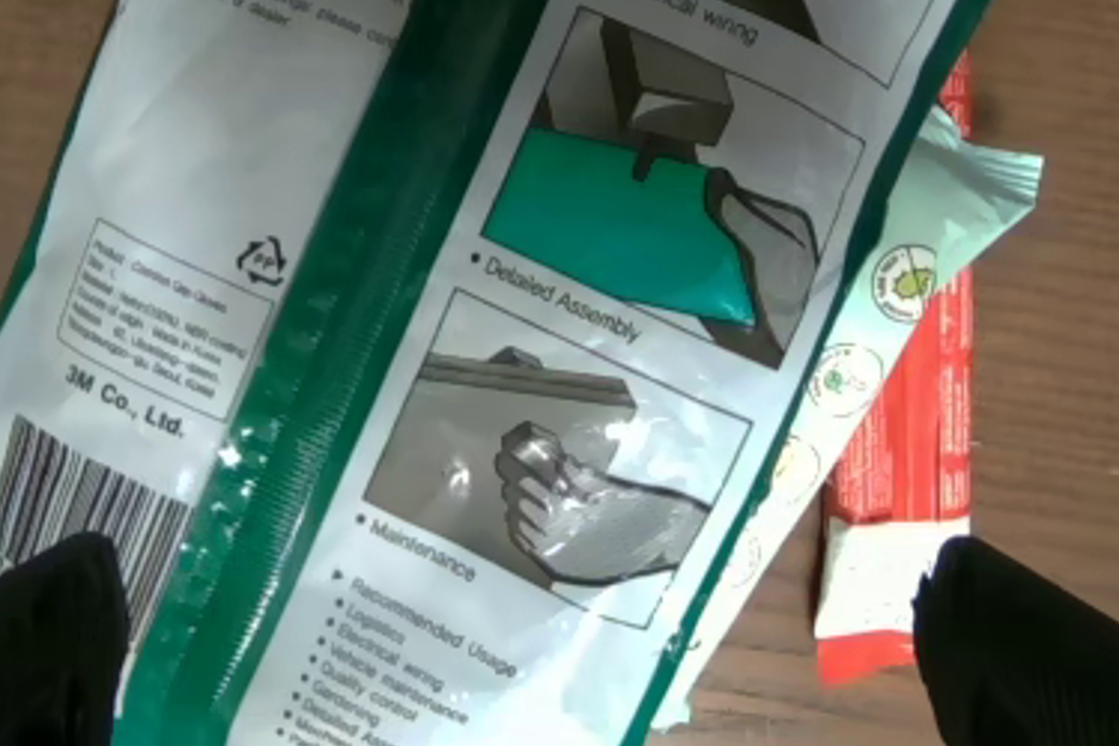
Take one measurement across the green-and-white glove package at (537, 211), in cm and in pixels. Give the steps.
True size: about 12.9 cm
Endpoints: (105, 37), (830, 330)
Size in pixels = sqrt((830 - 105)^2 + (330 - 37)^2) = 782 px
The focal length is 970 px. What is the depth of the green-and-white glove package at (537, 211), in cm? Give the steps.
Depth = focal length * true size / size in pixels = 970 * 12.9 / 782 = 16.0 cm
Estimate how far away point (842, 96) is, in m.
0.15
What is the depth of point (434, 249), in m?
0.15
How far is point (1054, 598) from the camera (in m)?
0.08
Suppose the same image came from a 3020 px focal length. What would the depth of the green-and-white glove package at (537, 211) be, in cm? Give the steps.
Depth = focal length * true size / size in pixels = 3020 * 12.9 / 782 = 49.8 cm
